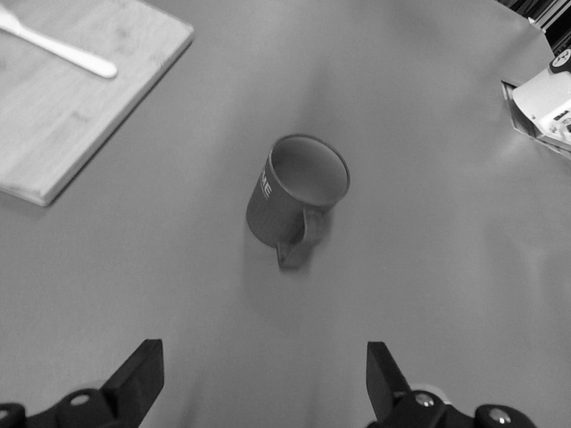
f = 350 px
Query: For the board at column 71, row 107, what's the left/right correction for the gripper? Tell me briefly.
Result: Looks like 0.213 m to the left.
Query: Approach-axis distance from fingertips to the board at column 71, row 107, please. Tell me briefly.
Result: About 0.203 m, forward only.
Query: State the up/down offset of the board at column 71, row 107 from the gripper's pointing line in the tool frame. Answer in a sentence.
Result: Jog 0.159 m up.
